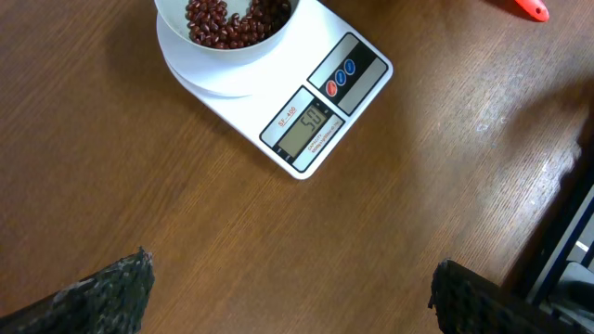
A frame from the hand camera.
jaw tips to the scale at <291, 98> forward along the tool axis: 22 cm
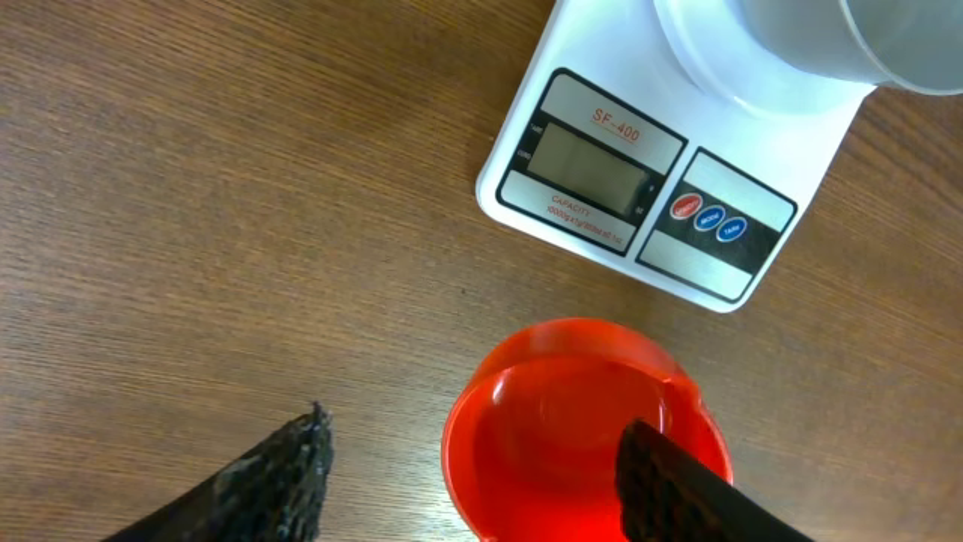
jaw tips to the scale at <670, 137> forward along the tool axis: 14 cm
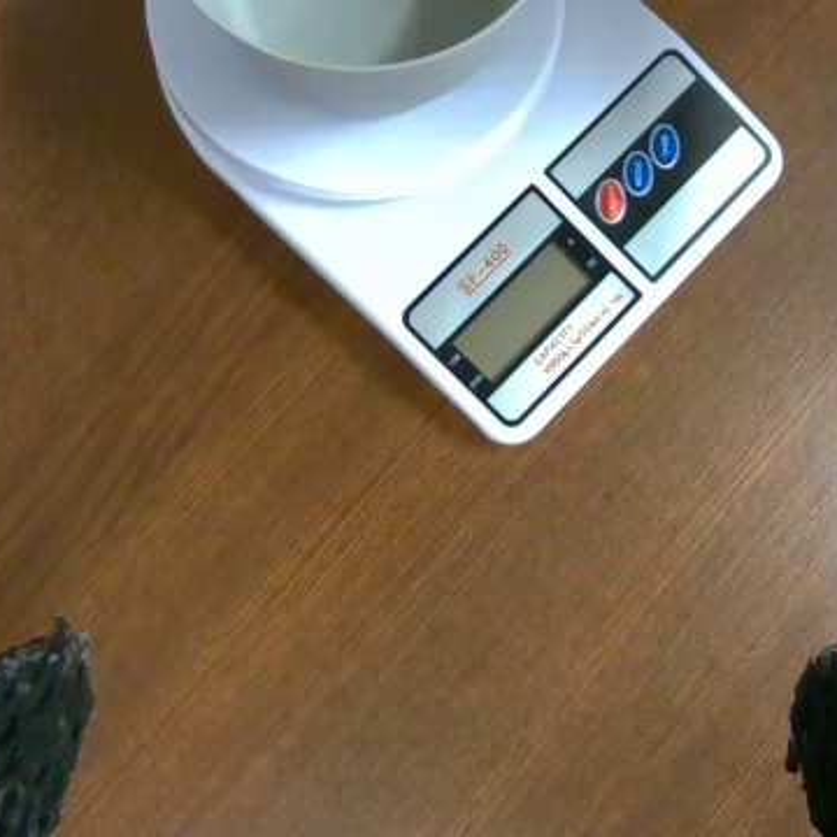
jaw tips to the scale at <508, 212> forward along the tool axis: 20 cm
